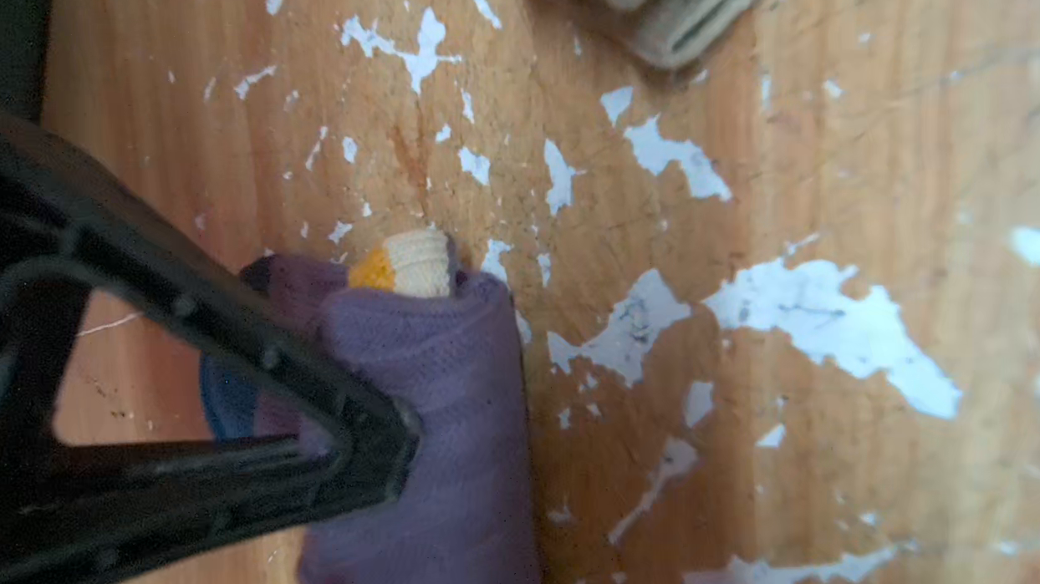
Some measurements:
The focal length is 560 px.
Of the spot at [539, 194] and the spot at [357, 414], the spot at [357, 414] is higher.
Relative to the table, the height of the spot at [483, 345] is 1.5cm.
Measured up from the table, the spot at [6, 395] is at 8.4cm.
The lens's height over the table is 10.5cm.
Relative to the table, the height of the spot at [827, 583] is 0.0cm.
